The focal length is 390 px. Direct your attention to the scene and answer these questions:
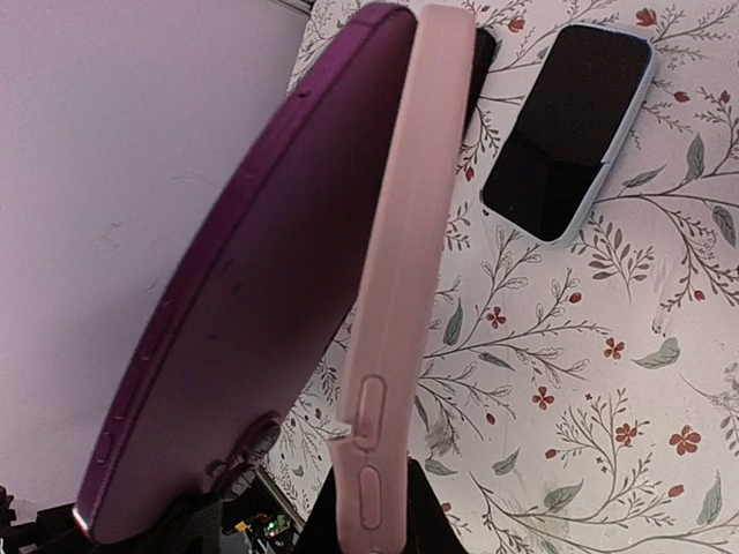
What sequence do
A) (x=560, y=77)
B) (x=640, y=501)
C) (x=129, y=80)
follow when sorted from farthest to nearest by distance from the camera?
(x=129, y=80) > (x=560, y=77) > (x=640, y=501)

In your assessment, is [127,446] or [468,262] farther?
[468,262]

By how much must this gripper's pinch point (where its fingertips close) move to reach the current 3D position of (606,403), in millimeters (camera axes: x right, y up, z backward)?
(132, -21, -95)

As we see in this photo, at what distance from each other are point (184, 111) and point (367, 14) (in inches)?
22.28

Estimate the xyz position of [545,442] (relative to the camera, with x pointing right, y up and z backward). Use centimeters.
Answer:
(10.8, -10.4, -21.3)

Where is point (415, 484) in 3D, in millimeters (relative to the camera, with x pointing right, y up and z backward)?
(10, -46, -77)

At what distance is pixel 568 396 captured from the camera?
0.678ft

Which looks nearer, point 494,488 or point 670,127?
point 670,127

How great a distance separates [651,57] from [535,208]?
124 mm

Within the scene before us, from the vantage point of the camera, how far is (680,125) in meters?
0.164

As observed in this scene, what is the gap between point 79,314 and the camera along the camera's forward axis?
1.588ft

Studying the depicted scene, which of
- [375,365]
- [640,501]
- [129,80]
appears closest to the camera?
[375,365]

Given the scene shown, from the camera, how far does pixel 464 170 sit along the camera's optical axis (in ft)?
0.932

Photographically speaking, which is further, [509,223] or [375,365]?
[509,223]

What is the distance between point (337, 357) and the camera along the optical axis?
1.242 ft

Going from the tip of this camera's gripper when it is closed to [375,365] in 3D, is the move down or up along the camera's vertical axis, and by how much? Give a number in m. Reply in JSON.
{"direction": "up", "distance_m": 0.039}

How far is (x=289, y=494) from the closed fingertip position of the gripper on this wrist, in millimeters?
413

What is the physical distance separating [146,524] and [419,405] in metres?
0.241

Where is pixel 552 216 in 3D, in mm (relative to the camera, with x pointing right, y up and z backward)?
(107, 35, -215)

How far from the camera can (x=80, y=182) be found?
17.60 inches

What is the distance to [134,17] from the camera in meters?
0.425

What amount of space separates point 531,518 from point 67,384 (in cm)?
65.3

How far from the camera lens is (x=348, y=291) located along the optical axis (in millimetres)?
115

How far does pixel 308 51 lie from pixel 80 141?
0.359 metres

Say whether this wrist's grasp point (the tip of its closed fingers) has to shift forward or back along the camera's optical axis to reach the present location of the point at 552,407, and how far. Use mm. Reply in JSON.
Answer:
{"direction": "forward", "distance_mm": 120}

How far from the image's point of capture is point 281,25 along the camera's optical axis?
574 millimetres

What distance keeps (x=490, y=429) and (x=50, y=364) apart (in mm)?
622
